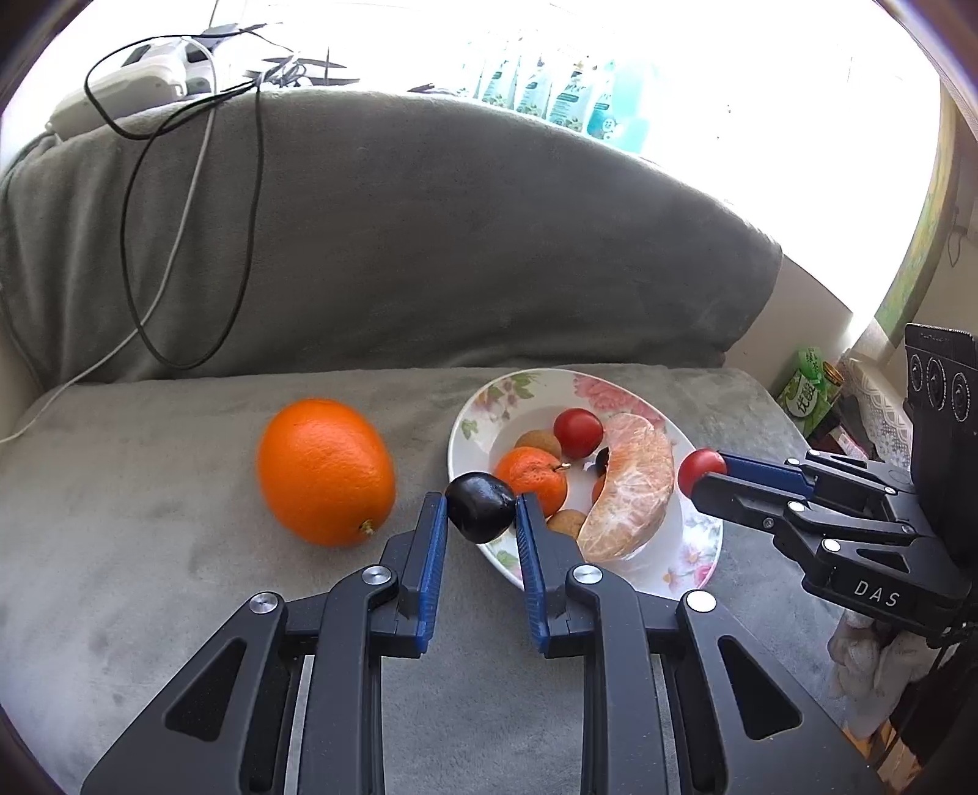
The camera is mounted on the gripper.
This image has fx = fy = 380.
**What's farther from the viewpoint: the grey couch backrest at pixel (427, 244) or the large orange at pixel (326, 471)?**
the grey couch backrest

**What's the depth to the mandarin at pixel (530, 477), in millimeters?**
roughly 181 millimeters

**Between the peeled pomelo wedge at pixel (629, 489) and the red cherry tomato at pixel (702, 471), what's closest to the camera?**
the red cherry tomato

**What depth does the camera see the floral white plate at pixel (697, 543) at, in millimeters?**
roughly 187 millimeters

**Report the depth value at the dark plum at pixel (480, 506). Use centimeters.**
roughly 11.4 centimeters

